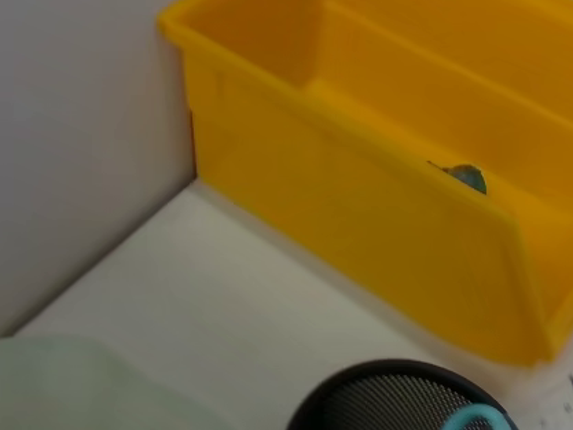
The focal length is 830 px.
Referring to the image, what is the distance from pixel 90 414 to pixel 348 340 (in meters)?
0.132

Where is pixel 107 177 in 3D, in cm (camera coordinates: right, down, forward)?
(-8.7, -1.8, 40.6)

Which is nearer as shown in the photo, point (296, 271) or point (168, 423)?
point (168, 423)

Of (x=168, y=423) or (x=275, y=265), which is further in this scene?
(x=275, y=265)

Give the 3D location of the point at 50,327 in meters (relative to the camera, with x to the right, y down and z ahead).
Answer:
(-0.116, 0.055, 0.409)

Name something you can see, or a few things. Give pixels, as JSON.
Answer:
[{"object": "yellow bin", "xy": [430, 150]}]

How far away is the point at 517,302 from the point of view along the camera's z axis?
13.71 inches

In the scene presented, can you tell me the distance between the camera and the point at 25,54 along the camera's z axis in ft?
1.045

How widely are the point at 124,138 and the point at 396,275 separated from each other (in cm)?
14.6

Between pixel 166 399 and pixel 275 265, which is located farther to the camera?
pixel 275 265

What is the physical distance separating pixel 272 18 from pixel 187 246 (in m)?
0.129

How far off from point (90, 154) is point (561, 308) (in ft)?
0.721

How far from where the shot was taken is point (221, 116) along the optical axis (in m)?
0.405

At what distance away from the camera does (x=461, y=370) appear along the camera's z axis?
40.9 centimetres

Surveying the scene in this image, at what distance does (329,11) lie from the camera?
0.479 meters

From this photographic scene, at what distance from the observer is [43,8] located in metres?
0.314

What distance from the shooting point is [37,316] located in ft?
1.359

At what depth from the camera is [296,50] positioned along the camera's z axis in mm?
476
